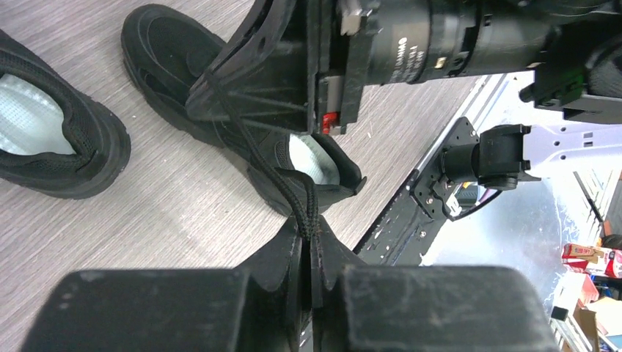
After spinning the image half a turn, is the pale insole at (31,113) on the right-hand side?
Yes.
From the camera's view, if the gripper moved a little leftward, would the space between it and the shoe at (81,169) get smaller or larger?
Smaller.
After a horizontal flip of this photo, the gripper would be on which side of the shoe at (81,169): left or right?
Left.
